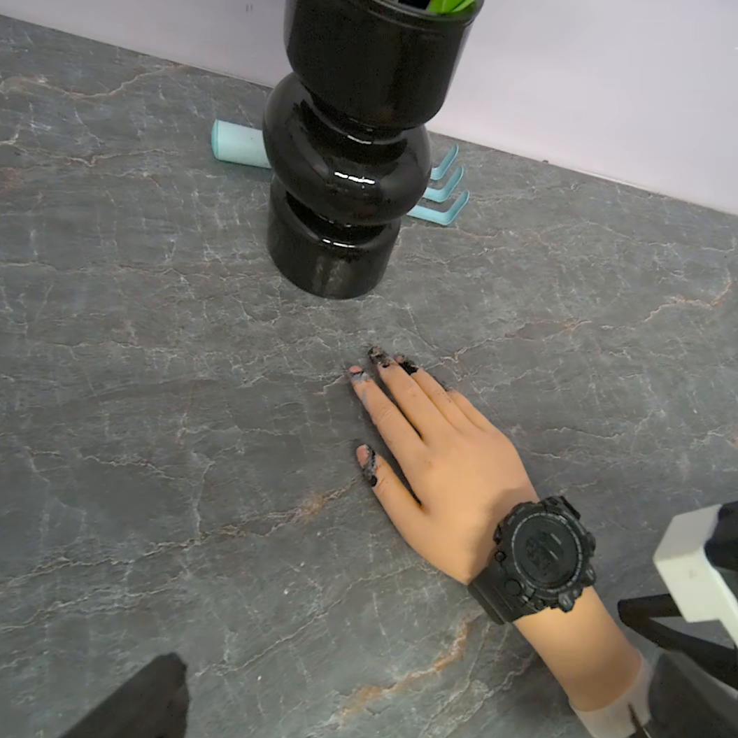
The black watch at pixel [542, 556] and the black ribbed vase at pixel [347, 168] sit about 22.5 cm from each other.
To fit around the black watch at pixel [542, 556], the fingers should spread 6.8 cm.
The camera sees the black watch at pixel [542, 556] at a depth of 24.5 cm.
